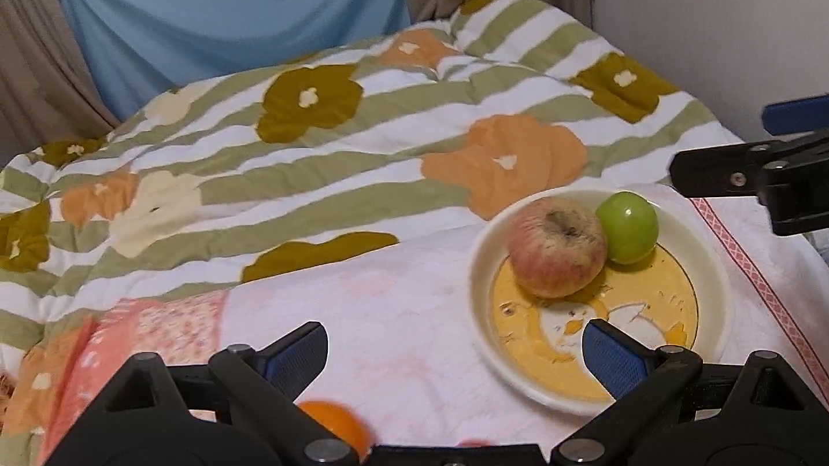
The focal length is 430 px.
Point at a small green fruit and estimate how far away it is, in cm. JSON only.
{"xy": [628, 228], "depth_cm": 30.4}
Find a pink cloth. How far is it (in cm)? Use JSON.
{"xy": [376, 313], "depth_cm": 32.8}
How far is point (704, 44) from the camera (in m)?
0.896
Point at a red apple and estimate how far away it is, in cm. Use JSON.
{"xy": [557, 247], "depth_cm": 27.3}
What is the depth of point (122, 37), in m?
1.030
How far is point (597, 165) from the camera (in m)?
0.697
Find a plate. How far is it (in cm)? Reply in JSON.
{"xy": [714, 284], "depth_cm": 27.9}
